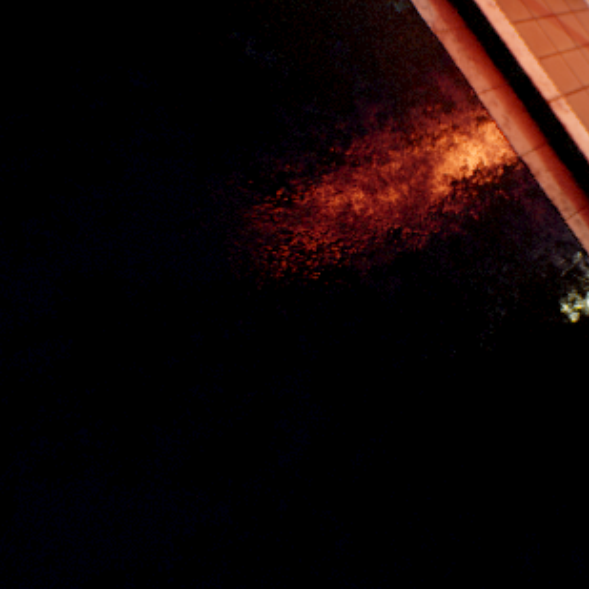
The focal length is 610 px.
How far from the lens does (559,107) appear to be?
4077 millimetres

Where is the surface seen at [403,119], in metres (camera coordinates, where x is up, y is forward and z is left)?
(1.10, 3.64, -0.68)

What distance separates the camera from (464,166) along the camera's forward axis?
3706mm

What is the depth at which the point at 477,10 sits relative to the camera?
4.16m

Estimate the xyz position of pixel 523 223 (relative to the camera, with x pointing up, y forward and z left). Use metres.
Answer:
(0.46, 3.73, -1.49)

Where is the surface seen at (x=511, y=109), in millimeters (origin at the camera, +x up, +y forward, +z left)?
(1359, 4146, -1594)

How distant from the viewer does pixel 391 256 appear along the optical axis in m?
3.19

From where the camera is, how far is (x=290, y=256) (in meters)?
2.94

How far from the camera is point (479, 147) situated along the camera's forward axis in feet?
12.6

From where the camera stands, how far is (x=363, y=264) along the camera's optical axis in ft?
10.1

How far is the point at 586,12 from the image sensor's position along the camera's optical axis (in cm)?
491

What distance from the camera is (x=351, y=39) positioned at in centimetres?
373
